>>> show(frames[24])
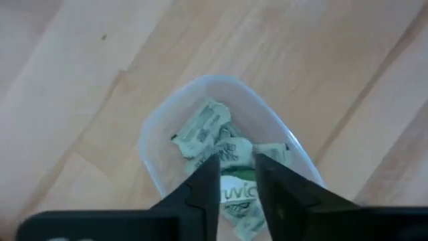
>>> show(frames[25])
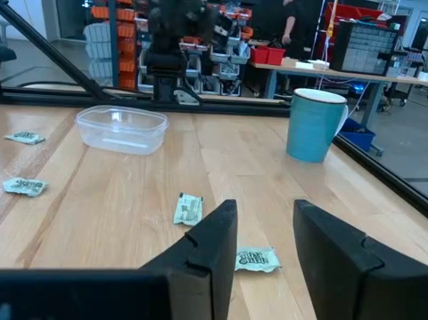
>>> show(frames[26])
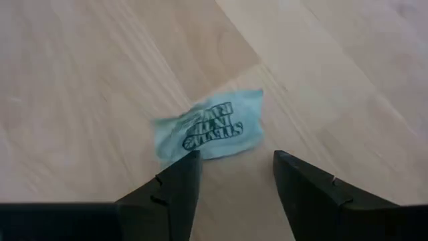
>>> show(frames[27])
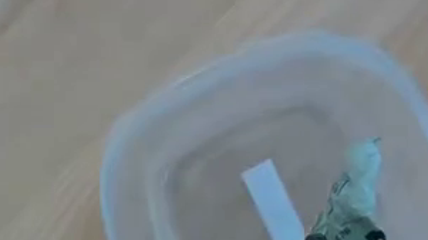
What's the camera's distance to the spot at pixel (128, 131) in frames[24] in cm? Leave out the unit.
19.4

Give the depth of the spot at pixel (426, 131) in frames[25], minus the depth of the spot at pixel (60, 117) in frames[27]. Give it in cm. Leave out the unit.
341.4

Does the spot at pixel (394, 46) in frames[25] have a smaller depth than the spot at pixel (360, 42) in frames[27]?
nope

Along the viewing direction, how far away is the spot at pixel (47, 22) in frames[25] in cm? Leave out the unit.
415.8

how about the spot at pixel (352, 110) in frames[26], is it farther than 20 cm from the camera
nope

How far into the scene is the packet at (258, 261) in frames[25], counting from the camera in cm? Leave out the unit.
29.4

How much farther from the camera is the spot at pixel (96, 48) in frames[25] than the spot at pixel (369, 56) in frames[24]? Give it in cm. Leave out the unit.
237.0

